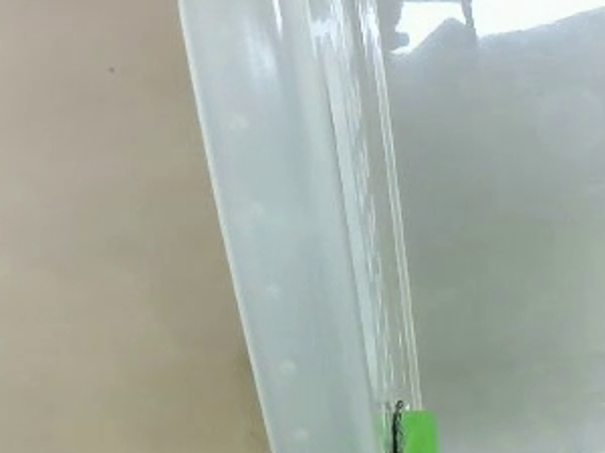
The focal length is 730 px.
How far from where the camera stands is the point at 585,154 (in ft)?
0.493

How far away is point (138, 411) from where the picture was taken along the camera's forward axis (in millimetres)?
187

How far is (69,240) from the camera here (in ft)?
0.566

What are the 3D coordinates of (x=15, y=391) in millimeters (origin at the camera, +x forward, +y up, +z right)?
(190, -45, -80)

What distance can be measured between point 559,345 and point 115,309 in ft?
0.355

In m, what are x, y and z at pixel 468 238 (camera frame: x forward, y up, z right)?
(0.158, -0.003, 0.037)

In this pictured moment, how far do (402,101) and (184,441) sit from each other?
106mm

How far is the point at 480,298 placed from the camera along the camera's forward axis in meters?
0.162

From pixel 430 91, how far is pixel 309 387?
0.084m

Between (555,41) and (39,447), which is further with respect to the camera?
(39,447)

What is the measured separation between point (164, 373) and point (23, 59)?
0.085 metres

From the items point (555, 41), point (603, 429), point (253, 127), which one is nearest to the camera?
point (253, 127)

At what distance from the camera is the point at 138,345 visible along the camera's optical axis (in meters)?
0.180

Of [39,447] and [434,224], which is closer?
[434,224]

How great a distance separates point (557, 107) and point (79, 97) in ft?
0.347

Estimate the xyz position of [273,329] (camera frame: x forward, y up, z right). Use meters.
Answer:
(0.081, -0.012, -0.003)

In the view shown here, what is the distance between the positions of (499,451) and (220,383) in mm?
73

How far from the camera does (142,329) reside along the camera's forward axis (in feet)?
0.585

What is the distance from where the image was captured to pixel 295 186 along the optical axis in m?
0.077

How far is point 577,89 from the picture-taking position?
0.146 metres

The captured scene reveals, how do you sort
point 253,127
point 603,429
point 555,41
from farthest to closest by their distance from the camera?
point 603,429
point 555,41
point 253,127

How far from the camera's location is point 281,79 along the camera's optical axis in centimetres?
7.4

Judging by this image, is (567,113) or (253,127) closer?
(253,127)
